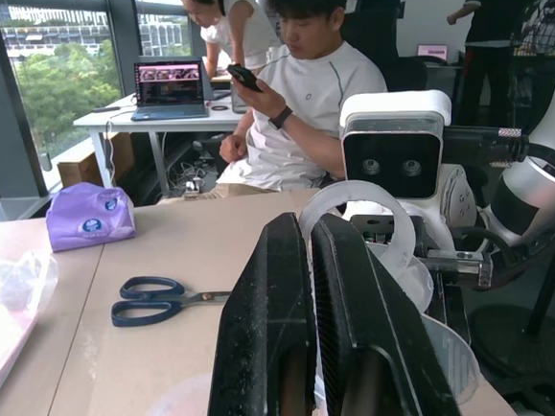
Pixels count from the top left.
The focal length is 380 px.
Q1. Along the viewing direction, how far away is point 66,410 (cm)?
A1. Approximately 32.0 centimeters.

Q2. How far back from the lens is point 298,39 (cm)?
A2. Estimated at 89.6 centimeters.

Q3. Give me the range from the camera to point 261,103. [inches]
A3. Its depth is about 33.7 inches.

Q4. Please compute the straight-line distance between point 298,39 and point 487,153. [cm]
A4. The distance is about 83.6 centimeters.

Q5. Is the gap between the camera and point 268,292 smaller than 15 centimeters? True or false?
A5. true

